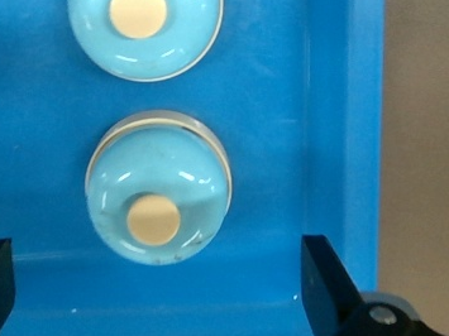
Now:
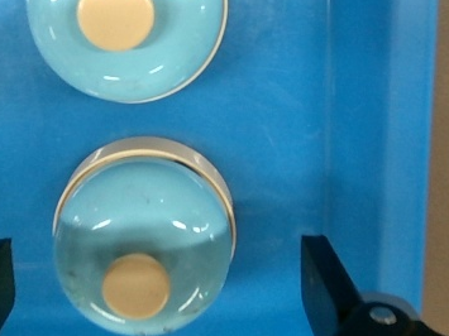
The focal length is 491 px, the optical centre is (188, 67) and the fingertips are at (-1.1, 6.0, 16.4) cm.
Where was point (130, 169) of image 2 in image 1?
[148, 133]
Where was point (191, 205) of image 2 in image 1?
[196, 162]
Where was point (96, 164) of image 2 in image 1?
[121, 130]
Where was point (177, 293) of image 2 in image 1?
[185, 228]
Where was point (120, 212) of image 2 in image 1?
[140, 166]
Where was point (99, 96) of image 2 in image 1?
[122, 76]
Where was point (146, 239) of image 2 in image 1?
[161, 185]
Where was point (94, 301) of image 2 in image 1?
[120, 235]
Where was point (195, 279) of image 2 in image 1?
[199, 219]
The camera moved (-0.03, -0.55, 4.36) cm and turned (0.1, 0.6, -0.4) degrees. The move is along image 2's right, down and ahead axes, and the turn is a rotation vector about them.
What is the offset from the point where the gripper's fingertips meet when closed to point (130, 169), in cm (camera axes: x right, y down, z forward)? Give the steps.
In image 1: (148, 133)
Lens distortion: small
Corrected for the turn = (148, 133) rotated by (-0.1, -0.6, 0.4) degrees = (142, 134)
Parallax in y = 134 - 169 = -35 px
Pixels from centre = 134 - 67 = 67 px
Depth = (focal length · move down - pixels from centre · move ahead) / parallax = (491 · (-0.55) - 67 · 4.36) / (-35) = (-270.05 - 292.12) / (-35) = -562.17 / (-35) = 16.1 cm
Right of the camera = (x - centre x) · depth / focal length = (130 - 188) · 16.1 / 491 = -1.9 cm
Down from the camera = (y - centre y) · depth / focal length = (169 - 67) · 16.1 / 491 = 3.3 cm
Offset = (right, down, depth) - fingertips = (-1.9, 3.3, 16.1) - (-1.1, 6.0, 16.4) = (-0.8, -2.7, -0.3) cm
Would closing now pinch that exact spot? no
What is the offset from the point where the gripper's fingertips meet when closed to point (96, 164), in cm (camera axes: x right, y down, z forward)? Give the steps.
In image 1: (121, 130)
Lens distortion: small
Corrected for the turn = (121, 130) rotated by (-0.1, -0.6, 0.4) degrees = (115, 130)
Parallax in y = 130 - 164 = -34 px
Pixels from centre = 130 - 67 = 63 px
Depth = (focal length · move down - pixels from centre · move ahead) / parallax = (491 · (-0.55) - 63 · 4.36) / (-34) = (-270.05 - 274.68) / (-34) = -544.73 / (-34) = 16.0 cm
Right of the camera = (x - centre x) · depth / focal length = (96 - 188) · 16.0 / 491 = -3.0 cm
Down from the camera = (y - centre y) · depth / focal length = (164 - 67) · 16.0 / 491 = 3.2 cm
Offset = (right, down, depth) - fingertips = (-3.0, 3.2, 16.0) - (-1.1, 6.0, 16.4) = (-1.9, -2.8, -0.4) cm
Would closing now pinch that exact spot? no
